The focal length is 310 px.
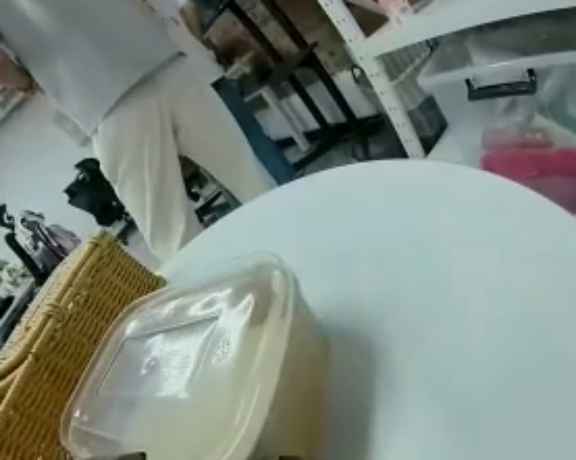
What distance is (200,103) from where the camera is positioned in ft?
2.743

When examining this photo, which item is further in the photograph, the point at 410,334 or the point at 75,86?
the point at 75,86

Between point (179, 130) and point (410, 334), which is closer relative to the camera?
point (410, 334)

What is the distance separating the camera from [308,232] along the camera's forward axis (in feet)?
0.818

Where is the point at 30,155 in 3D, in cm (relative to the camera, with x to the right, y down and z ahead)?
(-345.1, -124.5, 354.8)

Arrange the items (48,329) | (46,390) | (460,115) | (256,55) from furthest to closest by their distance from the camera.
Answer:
(256,55)
(460,115)
(48,329)
(46,390)

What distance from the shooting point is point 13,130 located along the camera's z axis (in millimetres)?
3400

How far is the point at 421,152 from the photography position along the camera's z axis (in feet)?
3.459

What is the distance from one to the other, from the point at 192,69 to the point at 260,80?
716mm

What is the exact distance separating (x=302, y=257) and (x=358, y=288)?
6.2cm

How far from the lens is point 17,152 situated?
3443 mm

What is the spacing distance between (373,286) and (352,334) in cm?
3.0

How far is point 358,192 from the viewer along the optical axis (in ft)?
0.802

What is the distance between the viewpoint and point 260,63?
59.62 inches

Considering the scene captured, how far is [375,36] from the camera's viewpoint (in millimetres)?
854

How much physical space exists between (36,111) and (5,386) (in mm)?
5053

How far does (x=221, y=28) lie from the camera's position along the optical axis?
192.3cm

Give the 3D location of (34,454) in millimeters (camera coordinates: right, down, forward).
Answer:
(-161, 141, 127)

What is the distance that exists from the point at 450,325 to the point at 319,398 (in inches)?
2.65

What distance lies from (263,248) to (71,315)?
17.4cm

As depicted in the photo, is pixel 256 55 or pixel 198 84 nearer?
pixel 198 84

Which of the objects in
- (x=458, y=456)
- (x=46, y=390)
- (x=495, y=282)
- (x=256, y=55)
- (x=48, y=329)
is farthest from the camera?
(x=256, y=55)

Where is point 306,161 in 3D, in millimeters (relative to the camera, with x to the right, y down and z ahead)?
(107, -381, 1824)
